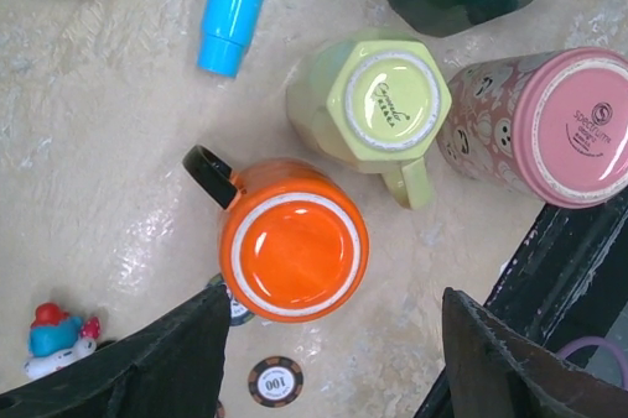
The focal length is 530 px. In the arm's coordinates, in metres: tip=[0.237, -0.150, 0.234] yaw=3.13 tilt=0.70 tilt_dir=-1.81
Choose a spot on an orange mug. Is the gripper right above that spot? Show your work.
Orange mug: at (295, 239)
Spot straight below the gripper: (296, 215)
Gap right in the picture ≈ 0.000 m
Gap up in the picture ≈ -0.013 m
Picture right, in the arm's axes = (cos(yaw), sin(yaw)) = (cos(3.13), sin(3.13)) = (-1.000, 0.012)
Picture up, in the arm's axes = (-sin(yaw), cos(yaw)) = (-0.012, -1.000)
Move = gap right × picture right + gap up × picture up = 0.000 × (-1.000, 0.012) + (-0.013) × (-0.012, -1.000) = (0.000, 0.013) m
Goal = tip + move = (0.237, -0.150) + (0.000, 0.013) = (0.237, -0.137) m
Length of the move = √(0.000² + 0.013²) = 0.013 m
Lined up (within 0.02 m)? 0.013 < 0.02, so yes
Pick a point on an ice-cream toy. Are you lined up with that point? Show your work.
Ice-cream toy: at (61, 340)
Spot straight below the gripper: (296, 215)
Gap right in the picture ≈ -0.139 m
Gap up in the picture ≈ -0.084 m
Picture right, in the arm's axes = (cos(yaw), sin(yaw)) = (cos(3.13), sin(3.13)) = (-1.000, 0.012)
Picture up, in the arm's axes = (-sin(yaw), cos(yaw)) = (-0.012, -1.000)
Move = gap right × picture right + gap up × picture up = -0.139 × (-1.000, 0.012) + (-0.084) × (-0.012, -1.000) = (0.140, 0.082) m
Goal = tip + move = (0.237, -0.150) + (0.140, 0.082) = (0.377, -0.068) m
Length of the move = √(0.140² + 0.082²) = 0.162 m
Lined up (within 0.02 m)? 0.162 ≥ 0.02, so no
